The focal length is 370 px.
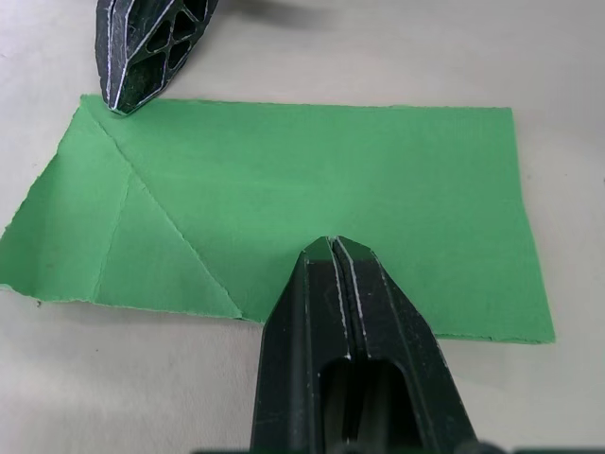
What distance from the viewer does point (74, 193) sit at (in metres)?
0.111

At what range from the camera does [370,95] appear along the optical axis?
13.1cm

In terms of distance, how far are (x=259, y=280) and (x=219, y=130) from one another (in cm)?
5.6

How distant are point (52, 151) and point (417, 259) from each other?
0.403ft

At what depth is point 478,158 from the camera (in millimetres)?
117

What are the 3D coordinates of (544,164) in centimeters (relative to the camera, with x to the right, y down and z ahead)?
(7.7, -2.0, 11.7)

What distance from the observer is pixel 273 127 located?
12.5cm

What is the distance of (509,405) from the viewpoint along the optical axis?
9.2 cm

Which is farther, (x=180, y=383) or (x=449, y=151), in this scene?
(x=449, y=151)

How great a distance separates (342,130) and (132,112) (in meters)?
0.072

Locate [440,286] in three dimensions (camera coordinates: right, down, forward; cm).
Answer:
(3.7, 1.6, 9.9)

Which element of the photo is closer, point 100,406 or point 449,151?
point 100,406

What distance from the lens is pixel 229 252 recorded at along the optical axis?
105mm

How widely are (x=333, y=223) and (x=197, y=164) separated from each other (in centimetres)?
4.8

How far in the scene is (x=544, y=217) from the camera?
10.9cm

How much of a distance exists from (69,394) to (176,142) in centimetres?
7.9

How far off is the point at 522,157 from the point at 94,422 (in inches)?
5.74

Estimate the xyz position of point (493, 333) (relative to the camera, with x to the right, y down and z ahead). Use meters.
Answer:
(0.049, 0.028, 0.095)

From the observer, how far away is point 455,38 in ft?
0.481

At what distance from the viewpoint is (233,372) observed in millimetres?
96
